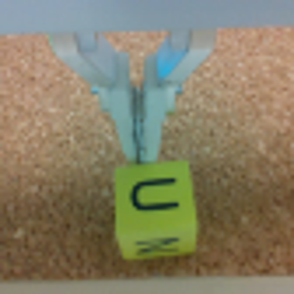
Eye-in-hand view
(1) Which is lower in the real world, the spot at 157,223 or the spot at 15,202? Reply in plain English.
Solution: The spot at 15,202 is lower.
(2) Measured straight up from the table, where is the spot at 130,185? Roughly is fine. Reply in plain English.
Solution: Its height is 0.04 m.
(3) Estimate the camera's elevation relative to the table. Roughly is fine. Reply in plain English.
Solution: The camera is at 0.19 m.
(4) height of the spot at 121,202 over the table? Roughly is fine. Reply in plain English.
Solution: Its height is 0.04 m.
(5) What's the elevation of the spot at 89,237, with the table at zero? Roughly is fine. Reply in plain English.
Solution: It's 0.00 m up.
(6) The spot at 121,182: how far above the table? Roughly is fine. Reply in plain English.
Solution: It's 0.04 m up.
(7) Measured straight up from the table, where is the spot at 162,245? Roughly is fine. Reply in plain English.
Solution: Its height is 0.02 m.
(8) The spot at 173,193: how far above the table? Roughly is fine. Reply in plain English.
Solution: It's 0.04 m up.
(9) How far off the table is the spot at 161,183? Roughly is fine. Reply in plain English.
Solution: It's 0.04 m up.
